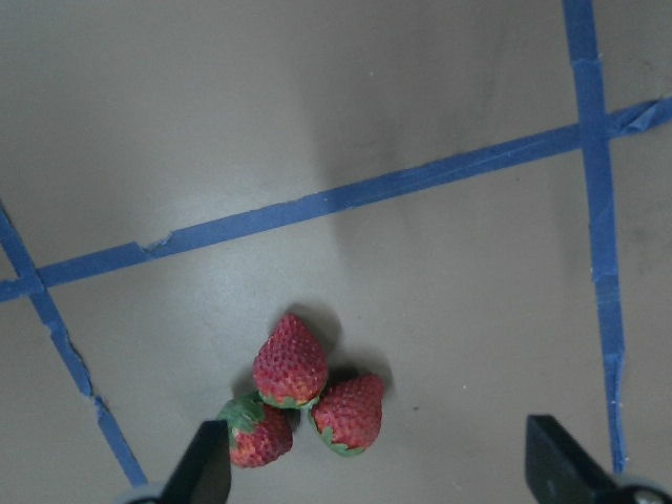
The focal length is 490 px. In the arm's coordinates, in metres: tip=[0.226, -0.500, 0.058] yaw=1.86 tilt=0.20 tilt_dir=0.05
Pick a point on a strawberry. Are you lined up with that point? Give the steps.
Strawberry: at (290, 372)
Where the gripper would land: (372, 339)
Error right in the picture ≈ -0.034 m
Error up in the picture ≈ -0.001 m
Picture right, in the arm's axes = (cos(yaw), sin(yaw)) = (cos(1.86), sin(1.86)) = (-0.285, 0.958)
Picture up, in the arm's axes = (-sin(yaw), cos(yaw)) = (-0.958, -0.285)
Move = error right * picture right + error up * picture up = -0.034 * (-0.285, 0.958) + (-0.001) * (-0.958, -0.285) = (0.011, -0.032) m
Target = tip + move = (0.226, -0.500) + (0.011, -0.032) = (0.237, -0.532) m
Distance to move = sqrt(0.011^2 + (-0.032)^2) = 0.034 m
Lined up (within 0.02 m)? 0.034 >= 0.02, so no
